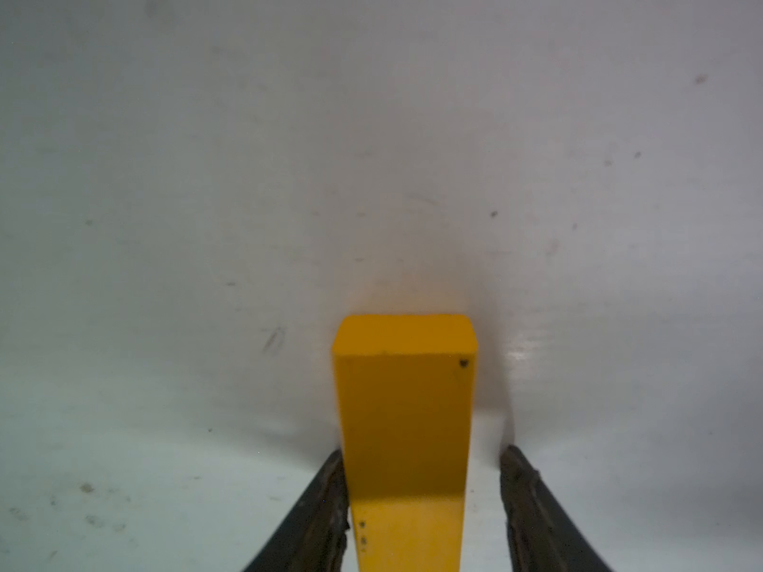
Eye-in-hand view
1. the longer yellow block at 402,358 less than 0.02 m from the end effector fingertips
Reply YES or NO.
NO
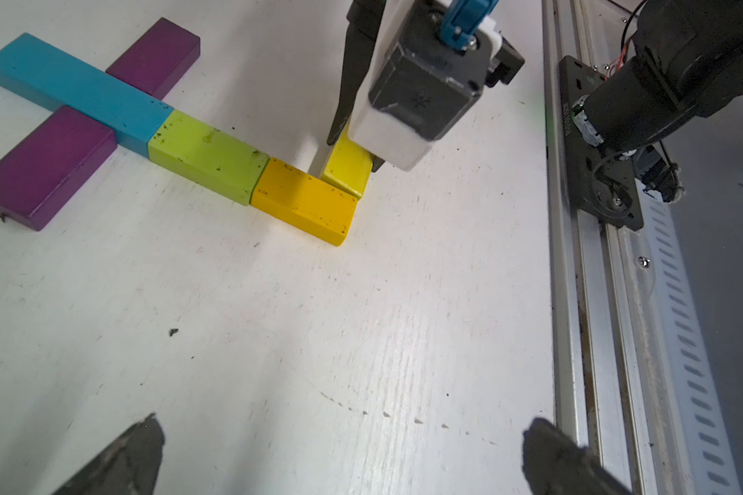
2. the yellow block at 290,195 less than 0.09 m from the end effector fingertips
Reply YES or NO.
NO
